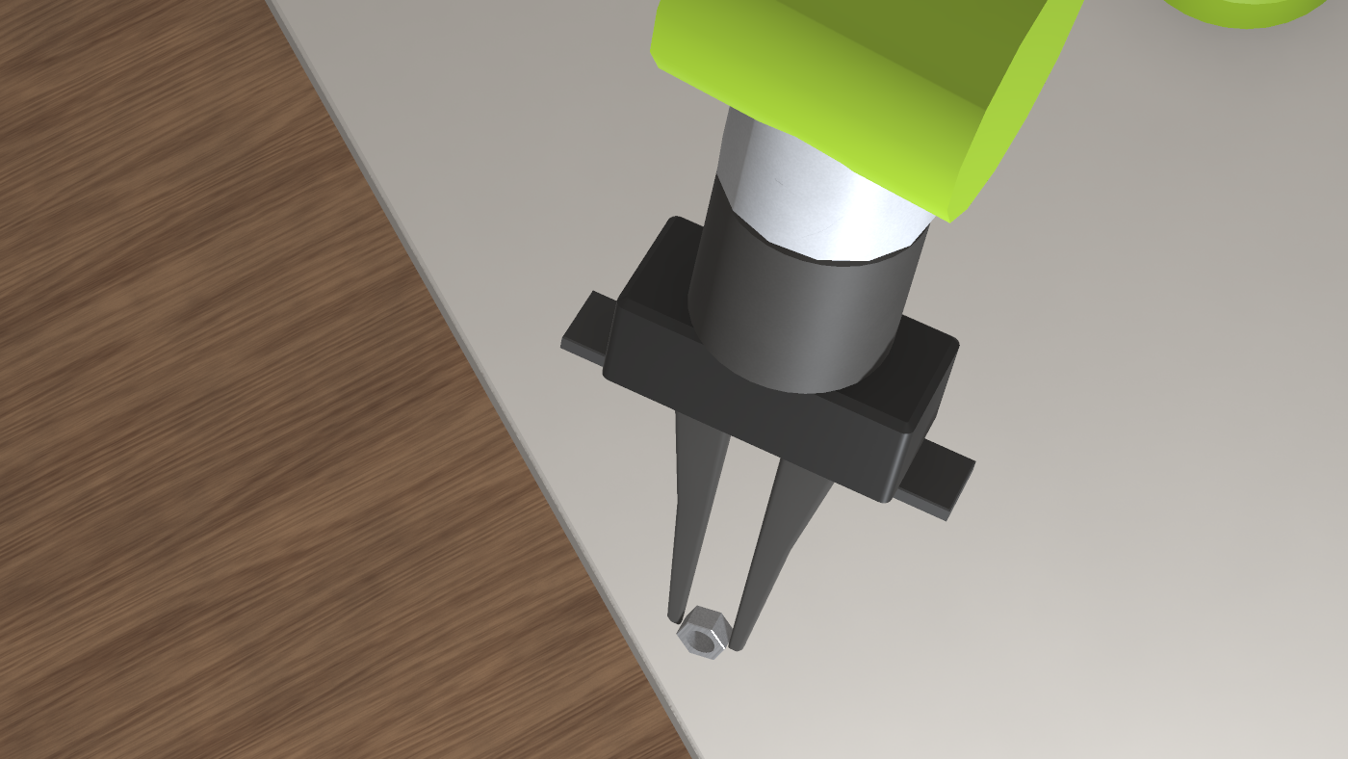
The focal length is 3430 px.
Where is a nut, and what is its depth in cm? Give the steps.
Position in the image: (705, 632)
Edges: (681, 624), (729, 640)
Apparent span = sqrt((729 - 681)^2 + (640 - 624)^2) = 51 px
Physical span: about 1.7 cm
Depth = focal length * physical span / apparent span = 3430 * 1.7 / 51 = 114.3 cm
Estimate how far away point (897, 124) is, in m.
0.913
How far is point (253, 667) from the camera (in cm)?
214.8
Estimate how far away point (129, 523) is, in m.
2.180
